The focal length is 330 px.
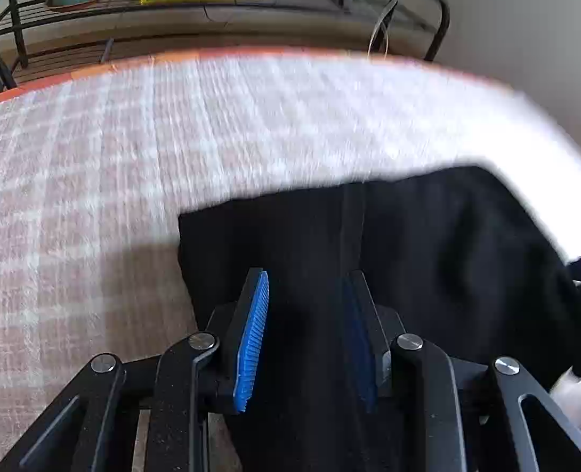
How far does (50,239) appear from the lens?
0.594 feet

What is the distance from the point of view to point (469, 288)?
196 mm

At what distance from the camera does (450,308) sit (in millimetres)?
189

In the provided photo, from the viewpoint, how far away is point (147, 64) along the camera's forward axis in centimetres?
31.1

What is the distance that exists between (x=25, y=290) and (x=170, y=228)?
11.1 centimetres

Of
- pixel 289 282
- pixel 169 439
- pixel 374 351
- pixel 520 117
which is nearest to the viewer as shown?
pixel 169 439

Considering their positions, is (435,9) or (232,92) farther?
(435,9)

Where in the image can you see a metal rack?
(248, 4)

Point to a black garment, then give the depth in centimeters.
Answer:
[435, 244], 21.4 centimeters

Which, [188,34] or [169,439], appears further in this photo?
[188,34]

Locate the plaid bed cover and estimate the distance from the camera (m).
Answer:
(88, 180), 0.212 m

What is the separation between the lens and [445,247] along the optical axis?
0.702 feet

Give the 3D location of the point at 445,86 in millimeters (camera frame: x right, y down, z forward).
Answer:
(240, -225, 432)

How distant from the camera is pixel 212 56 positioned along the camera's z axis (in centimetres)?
34.4

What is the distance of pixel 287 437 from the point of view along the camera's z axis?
14.2cm

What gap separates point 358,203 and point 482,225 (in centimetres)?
10.8

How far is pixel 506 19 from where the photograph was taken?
1.003 m

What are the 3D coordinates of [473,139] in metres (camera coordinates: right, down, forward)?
(0.230, -0.116, 0.359)

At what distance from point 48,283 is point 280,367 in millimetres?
150
